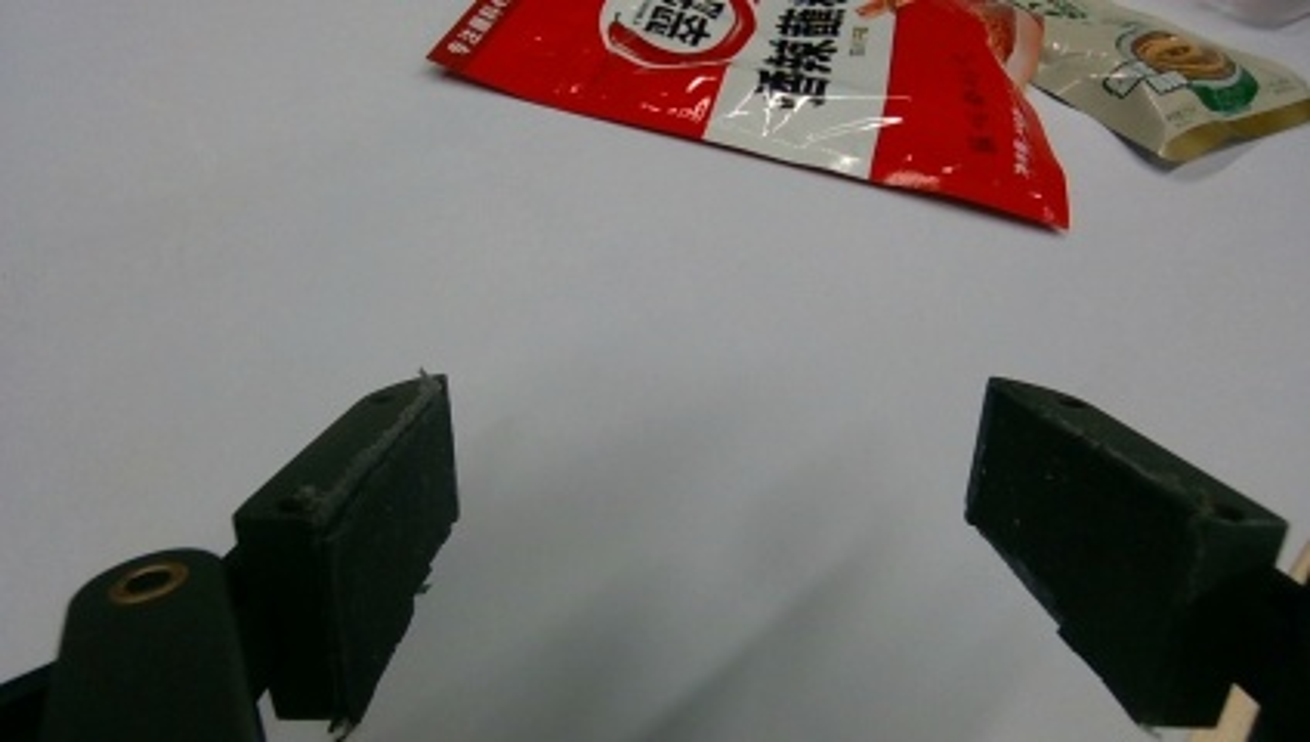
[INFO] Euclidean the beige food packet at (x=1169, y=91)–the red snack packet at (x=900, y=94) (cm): 11.9
